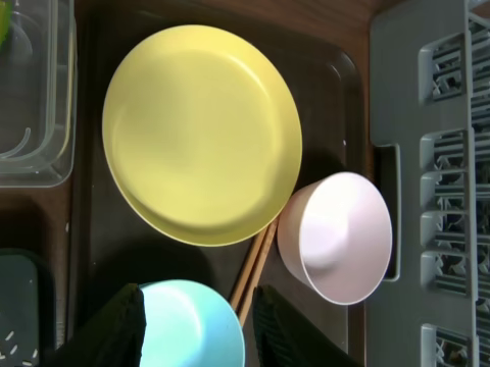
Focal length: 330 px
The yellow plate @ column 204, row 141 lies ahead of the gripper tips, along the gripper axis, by 21 cm.
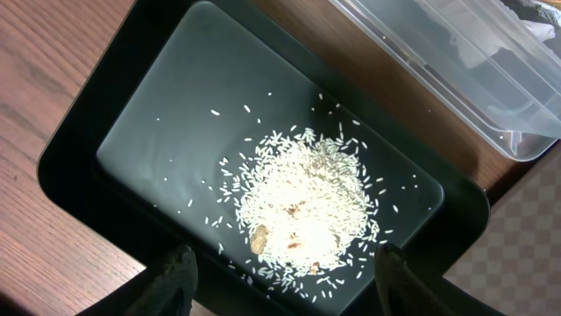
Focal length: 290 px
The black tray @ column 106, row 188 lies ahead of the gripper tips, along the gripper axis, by 13 cm.
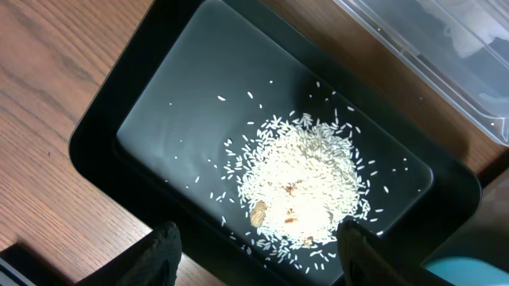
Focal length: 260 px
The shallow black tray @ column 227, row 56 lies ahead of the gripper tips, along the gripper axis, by 15 cm.
